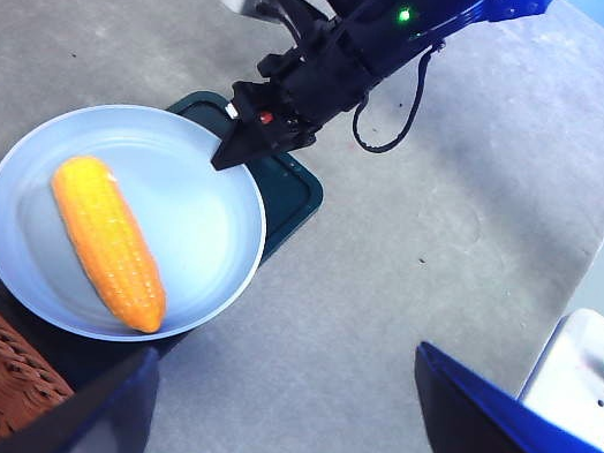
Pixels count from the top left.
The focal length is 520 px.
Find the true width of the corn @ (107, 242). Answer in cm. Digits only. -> 4.8
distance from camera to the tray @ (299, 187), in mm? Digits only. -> 490
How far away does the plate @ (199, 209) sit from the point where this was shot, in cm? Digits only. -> 45.1
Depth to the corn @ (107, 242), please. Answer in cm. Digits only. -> 37.6
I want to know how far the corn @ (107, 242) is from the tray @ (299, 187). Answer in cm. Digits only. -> 18.7
